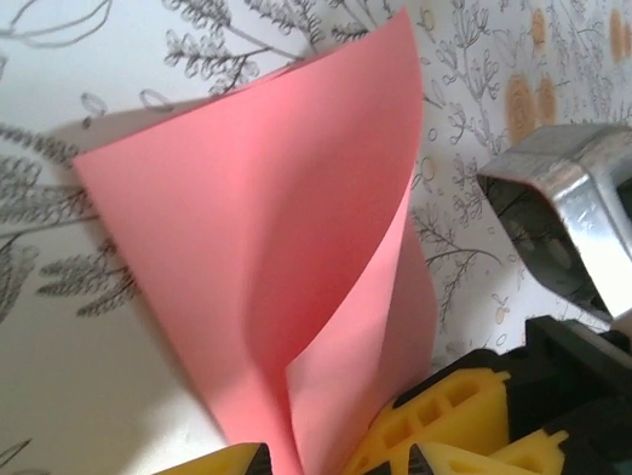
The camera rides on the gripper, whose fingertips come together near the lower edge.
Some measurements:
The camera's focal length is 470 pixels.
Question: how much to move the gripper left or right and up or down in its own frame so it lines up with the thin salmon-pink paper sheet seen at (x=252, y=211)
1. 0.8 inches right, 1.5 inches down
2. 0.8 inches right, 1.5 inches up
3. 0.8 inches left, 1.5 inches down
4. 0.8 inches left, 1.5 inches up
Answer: 4

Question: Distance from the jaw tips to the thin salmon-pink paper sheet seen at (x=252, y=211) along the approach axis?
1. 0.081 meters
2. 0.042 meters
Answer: 2

